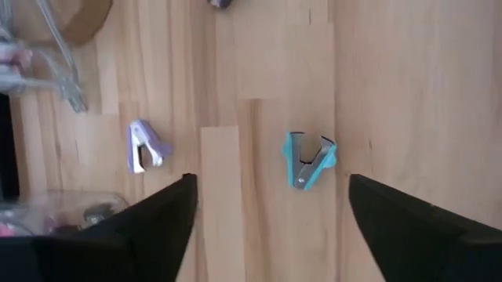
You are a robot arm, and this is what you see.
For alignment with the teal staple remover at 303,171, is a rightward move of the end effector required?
Yep
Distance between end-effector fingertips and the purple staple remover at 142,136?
20.2 cm
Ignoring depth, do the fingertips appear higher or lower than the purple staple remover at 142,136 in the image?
Lower
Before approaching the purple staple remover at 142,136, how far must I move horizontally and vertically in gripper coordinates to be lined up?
Left: 12.7 cm, down: 2.8 cm
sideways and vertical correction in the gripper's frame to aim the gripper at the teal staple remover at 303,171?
Right: 3.6 cm, down: 4.8 cm
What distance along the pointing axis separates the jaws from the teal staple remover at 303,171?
11.4 cm
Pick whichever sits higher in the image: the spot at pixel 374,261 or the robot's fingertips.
The robot's fingertips
